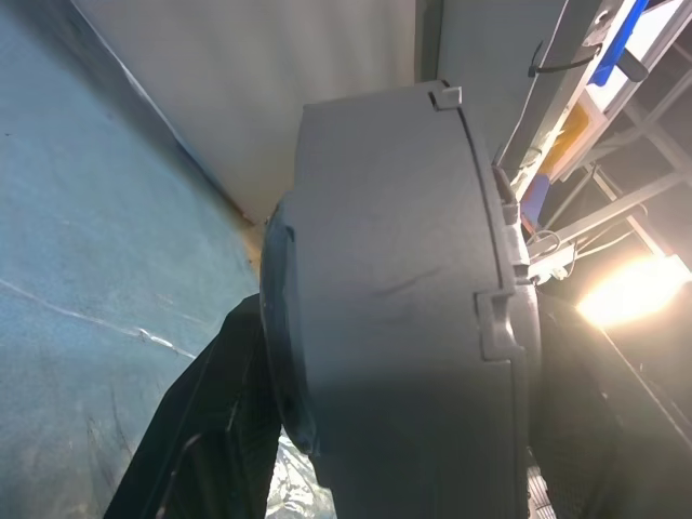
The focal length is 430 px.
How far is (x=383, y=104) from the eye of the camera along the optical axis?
8.2 centimetres

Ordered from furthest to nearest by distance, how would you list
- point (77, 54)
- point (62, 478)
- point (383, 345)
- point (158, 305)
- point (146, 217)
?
point (77, 54), point (146, 217), point (158, 305), point (62, 478), point (383, 345)

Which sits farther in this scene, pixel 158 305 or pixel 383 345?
pixel 158 305

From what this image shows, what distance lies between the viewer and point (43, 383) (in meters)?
0.183

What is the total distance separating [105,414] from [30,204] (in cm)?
13.1

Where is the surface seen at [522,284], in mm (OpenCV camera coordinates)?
(27, 3, 66)

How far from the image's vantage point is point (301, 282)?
6.5cm

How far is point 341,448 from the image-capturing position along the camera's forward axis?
0.064 m

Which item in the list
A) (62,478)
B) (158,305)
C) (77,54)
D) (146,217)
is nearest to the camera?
(62,478)

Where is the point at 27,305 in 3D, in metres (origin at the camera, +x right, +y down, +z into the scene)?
(-0.151, 0.020, 0.199)

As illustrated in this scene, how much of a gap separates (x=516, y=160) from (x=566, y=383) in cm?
44.0

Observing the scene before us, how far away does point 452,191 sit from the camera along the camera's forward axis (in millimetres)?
70

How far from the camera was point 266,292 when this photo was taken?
7.5 centimetres

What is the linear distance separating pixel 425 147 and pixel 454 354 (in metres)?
0.036

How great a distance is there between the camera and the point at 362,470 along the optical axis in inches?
2.59

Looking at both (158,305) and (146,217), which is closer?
(158,305)

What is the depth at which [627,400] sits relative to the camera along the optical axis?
6.2 cm

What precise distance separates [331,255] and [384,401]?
2.3 centimetres

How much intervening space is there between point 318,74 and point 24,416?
0.672m

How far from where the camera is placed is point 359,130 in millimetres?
79

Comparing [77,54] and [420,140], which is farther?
[77,54]

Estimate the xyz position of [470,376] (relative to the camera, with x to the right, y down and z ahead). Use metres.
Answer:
(0.018, 0.017, 0.062)

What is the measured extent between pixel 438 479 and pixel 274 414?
31mm
